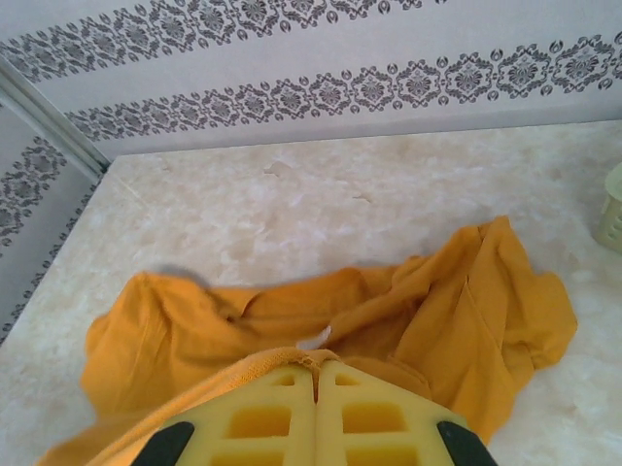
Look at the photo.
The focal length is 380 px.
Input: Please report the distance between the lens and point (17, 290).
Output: 641 mm.
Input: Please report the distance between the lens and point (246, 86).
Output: 548 mm.
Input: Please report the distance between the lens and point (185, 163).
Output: 662 mm.
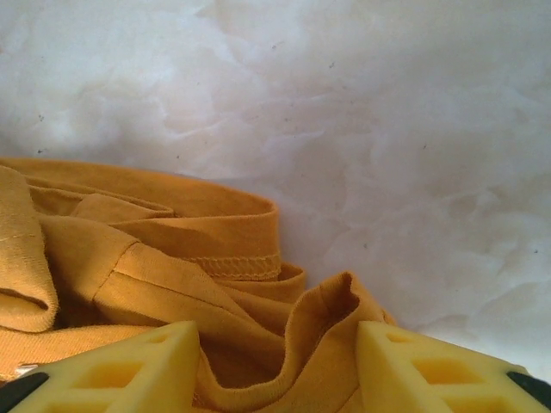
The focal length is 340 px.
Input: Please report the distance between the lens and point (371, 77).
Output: 116 mm.
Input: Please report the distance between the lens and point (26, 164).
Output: 135 mm.
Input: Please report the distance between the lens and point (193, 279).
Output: 102 mm.
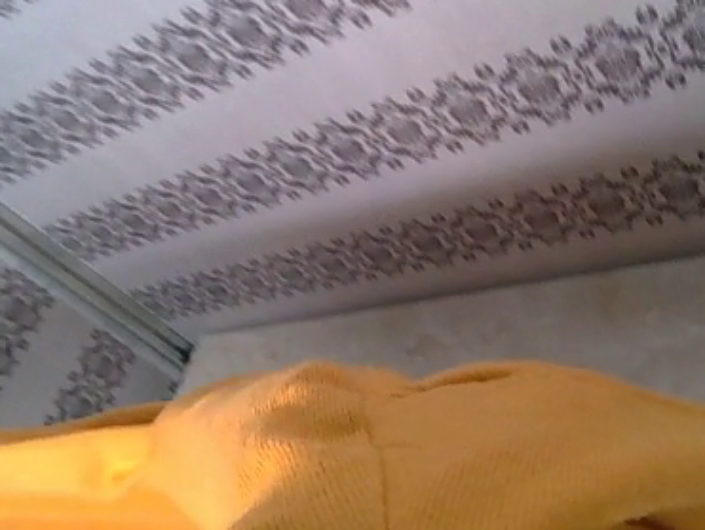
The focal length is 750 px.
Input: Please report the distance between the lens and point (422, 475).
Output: 82 mm.
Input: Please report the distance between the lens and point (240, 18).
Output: 556 mm.
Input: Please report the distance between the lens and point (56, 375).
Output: 909 mm.
